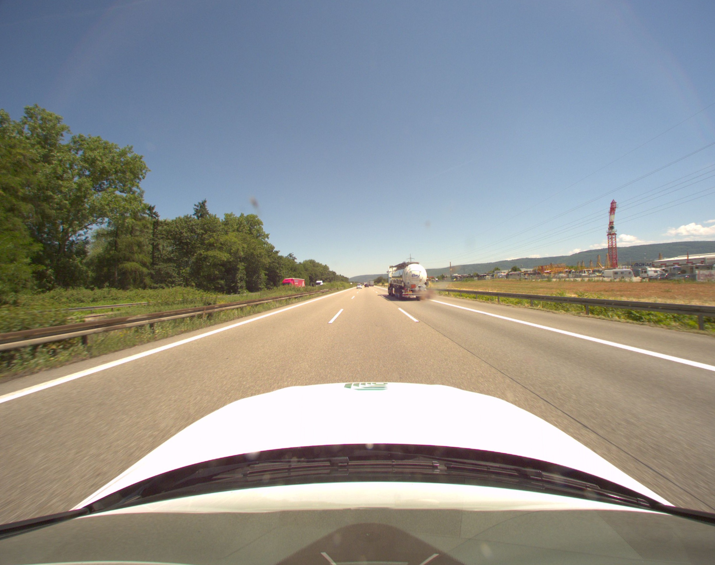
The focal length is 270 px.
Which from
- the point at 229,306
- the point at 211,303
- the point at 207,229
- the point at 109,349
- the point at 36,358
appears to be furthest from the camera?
the point at 207,229

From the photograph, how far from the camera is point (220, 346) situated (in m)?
6.77

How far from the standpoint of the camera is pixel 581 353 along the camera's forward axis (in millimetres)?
5554

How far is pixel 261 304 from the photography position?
56.5 feet

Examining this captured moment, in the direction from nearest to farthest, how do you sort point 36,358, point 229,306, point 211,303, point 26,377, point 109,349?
point 26,377 < point 36,358 < point 109,349 < point 211,303 < point 229,306

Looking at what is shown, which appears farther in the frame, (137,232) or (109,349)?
(137,232)

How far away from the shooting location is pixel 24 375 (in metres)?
4.70

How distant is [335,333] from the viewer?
26.8 ft

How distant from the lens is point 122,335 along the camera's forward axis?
6887 mm

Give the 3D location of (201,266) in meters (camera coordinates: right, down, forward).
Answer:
(-35.41, -3.10, 58.73)

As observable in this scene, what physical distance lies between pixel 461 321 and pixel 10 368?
11.7 metres

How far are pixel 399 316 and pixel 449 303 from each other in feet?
29.6

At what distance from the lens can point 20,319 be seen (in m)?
5.46

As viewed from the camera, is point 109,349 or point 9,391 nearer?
point 9,391

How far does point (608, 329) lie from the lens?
8.17 m

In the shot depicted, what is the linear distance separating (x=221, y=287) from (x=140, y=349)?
194 feet

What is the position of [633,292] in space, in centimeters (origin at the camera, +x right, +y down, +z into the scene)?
(2334, 93, 2307)

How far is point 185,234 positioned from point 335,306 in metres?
46.6

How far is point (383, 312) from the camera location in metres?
14.1

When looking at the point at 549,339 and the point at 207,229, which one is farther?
the point at 207,229

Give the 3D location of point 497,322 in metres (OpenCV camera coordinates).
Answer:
(5.03, 1.53, 9.97)

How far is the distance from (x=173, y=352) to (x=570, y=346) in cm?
921

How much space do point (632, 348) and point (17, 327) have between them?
43.4ft
